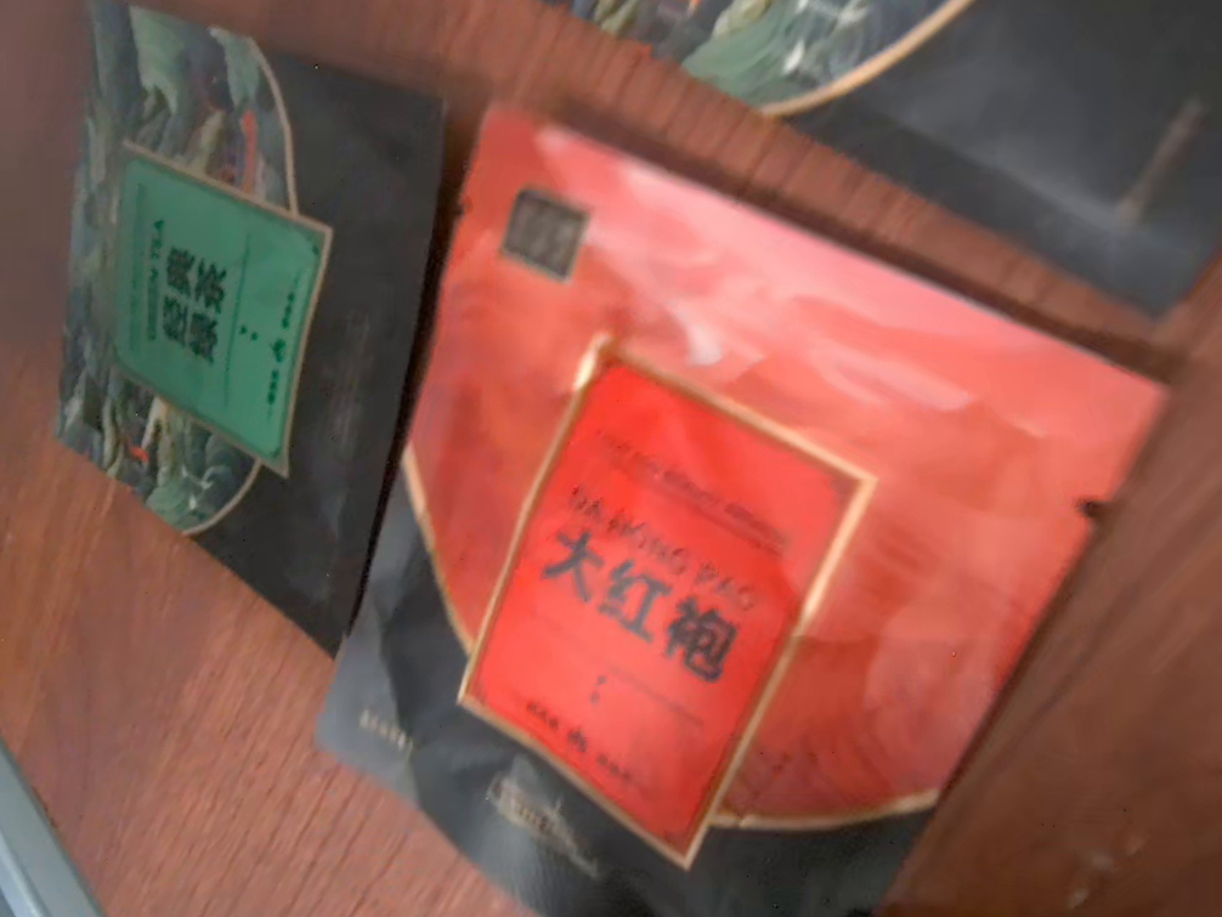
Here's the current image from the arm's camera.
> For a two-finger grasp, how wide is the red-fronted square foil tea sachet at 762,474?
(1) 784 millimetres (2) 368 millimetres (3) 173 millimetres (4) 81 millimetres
(4) 81 millimetres
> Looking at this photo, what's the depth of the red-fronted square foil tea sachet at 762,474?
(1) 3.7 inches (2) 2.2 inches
(1) 3.7 inches
